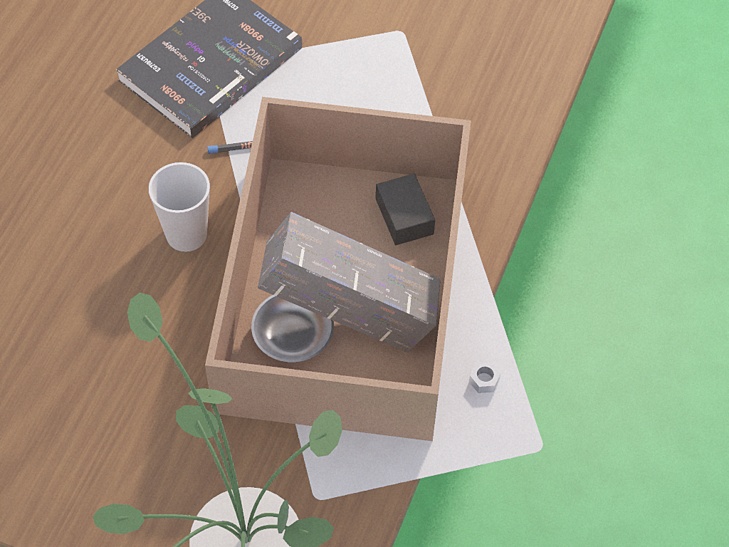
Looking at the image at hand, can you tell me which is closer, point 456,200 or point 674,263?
point 456,200

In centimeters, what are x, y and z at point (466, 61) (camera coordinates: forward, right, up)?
(206.3, 13.9, 28.9)

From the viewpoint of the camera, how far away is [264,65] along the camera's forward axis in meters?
2.02

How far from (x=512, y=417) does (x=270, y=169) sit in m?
0.46

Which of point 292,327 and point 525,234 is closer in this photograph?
point 292,327

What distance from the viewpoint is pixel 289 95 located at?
2027 millimetres

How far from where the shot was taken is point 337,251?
174.9cm

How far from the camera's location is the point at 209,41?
2.04 metres

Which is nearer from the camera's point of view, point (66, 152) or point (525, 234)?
point (66, 152)

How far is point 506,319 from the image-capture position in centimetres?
264.1

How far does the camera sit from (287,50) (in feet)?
6.70

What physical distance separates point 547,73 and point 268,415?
2.091 ft

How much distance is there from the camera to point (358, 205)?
6.337 ft

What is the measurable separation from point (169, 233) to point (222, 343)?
0.20m

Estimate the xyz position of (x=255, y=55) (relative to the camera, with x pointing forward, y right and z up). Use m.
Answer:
(2.033, -0.146, 0.292)

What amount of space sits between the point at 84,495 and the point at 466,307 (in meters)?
0.51

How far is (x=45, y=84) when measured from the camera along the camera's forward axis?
2032mm

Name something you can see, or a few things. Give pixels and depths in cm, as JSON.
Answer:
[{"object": "book", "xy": [208, 61], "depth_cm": 202.7}, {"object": "nut", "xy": [486, 370], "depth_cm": 180.3}]
